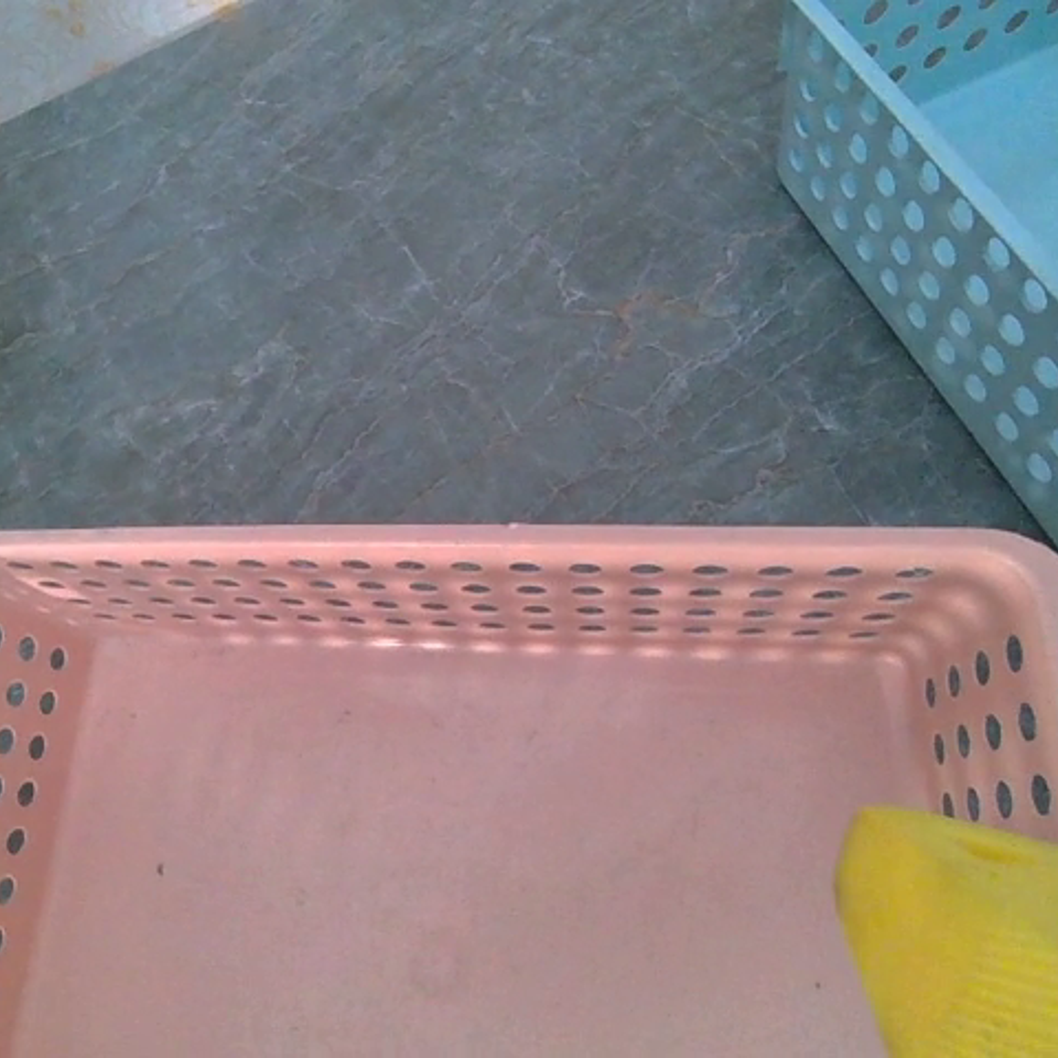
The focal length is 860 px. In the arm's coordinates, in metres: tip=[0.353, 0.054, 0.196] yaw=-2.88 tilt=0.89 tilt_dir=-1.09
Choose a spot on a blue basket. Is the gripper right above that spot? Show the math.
Blue basket: pixel (935, 166)
Going straight down, the gripper lands at: (575, 873)
Gap right in the image ≈ 0.113 m
Gap up in the image ≈ 0.167 m
Image right, in the arm's axes = (cos(yaw), sin(yaw)) = (cos(-2.88), sin(-2.88)) = (-0.966, -0.259)
Image up, in the arm's axes = (-sin(yaw), cos(yaw)) = (0.259, -0.966)
Move = gap right × image right + gap up × image up = 0.113 × (-0.966, -0.259) + 0.167 × (0.259, -0.966) = (-0.066, -0.191) m
Target = tip + move = (0.353, 0.054) + (-0.066, -0.191) = (0.287, -0.137) m
Length of the move = √((-0.066)² + (-0.191)²) = 0.202 m
Lined up (within 0.02 m)? 0.202 ≥ 0.02, so no
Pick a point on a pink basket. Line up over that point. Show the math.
Pink basket: pixel (327, 792)
Going straight down, the gripper lands at: (575, 873)
Gap right in the image ≈ -0.078 m
Gap up in the image ≈ 0.025 m
Image right, in the arm's axes = (cos(yaw), sin(yaw)) = (cos(-2.88), sin(-2.88)) = (-0.966, -0.259)
Image up, in the arm's axes = (-sin(yaw), cos(yaw)) = (0.259, -0.966)
Move = gap right × image right + gap up × image up = -0.078 × (-0.966, -0.259) + 0.025 × (0.259, -0.966) = (0.082, -0.004) m
Target = tip + move = (0.353, 0.054) + (0.082, -0.004) = (0.435, 0.050) m
Length of the move = √(0.082² + (-0.004)²) = 0.082 m
Lined up already (within 0.02 m)? 0.082 ≥ 0.02, so no
